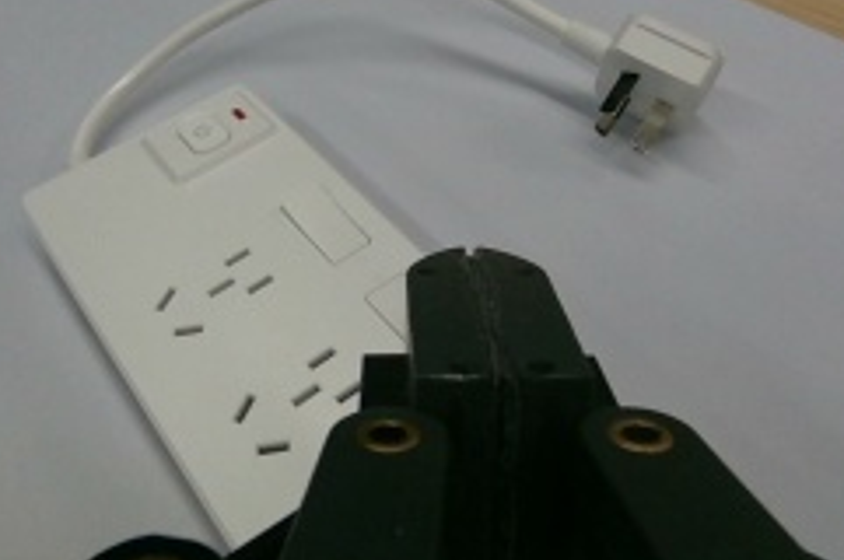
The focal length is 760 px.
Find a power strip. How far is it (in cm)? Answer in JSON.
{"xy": [229, 253], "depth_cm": 22.2}
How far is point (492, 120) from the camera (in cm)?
28.5
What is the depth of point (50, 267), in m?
0.26
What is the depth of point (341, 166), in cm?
27.6
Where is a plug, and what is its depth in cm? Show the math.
Pixel: (660, 64)
Edge pixels: (599, 64), (695, 106)
Span in the image = √((695 - 599)² + (106 - 64)²) = 105 px
True span ≈ 3.5 cm
Depth = focal length · true span / span in the image = 760 · 3.5 / 105 = 25.3 cm
